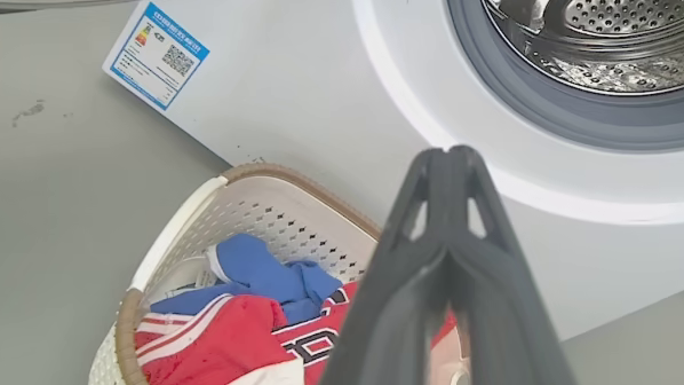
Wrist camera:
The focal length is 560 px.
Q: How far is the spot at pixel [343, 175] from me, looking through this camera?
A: 0.622 m
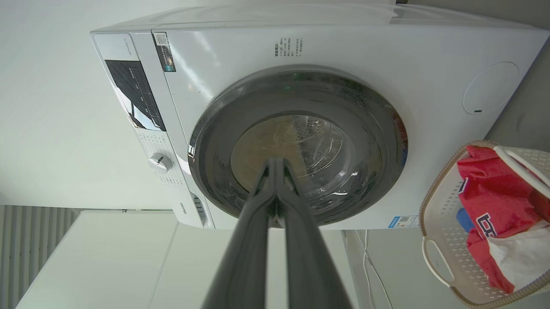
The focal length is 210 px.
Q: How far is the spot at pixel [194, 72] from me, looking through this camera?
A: 0.387 m
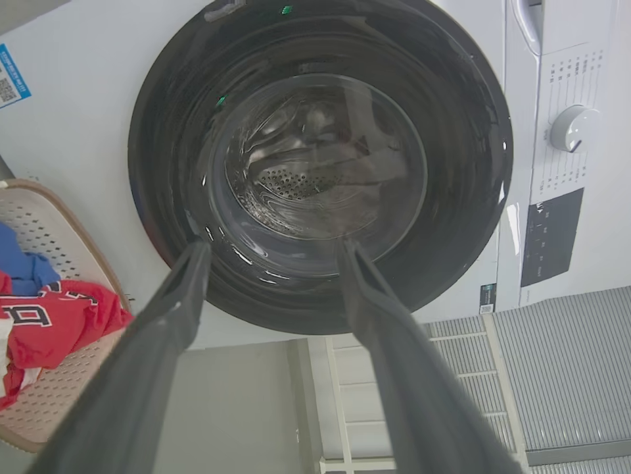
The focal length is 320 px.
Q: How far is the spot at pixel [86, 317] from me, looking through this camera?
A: 0.443 m
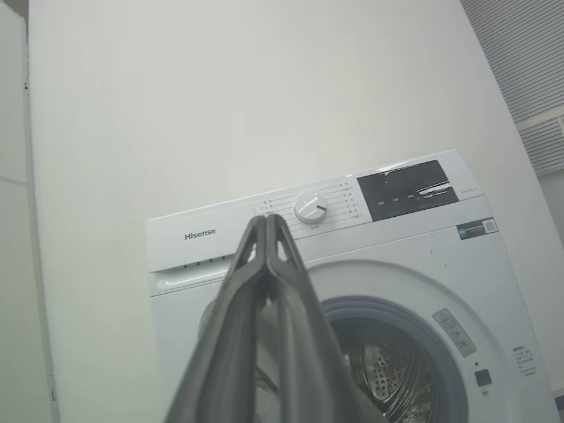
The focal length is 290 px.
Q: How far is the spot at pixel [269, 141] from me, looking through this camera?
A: 1.122 m
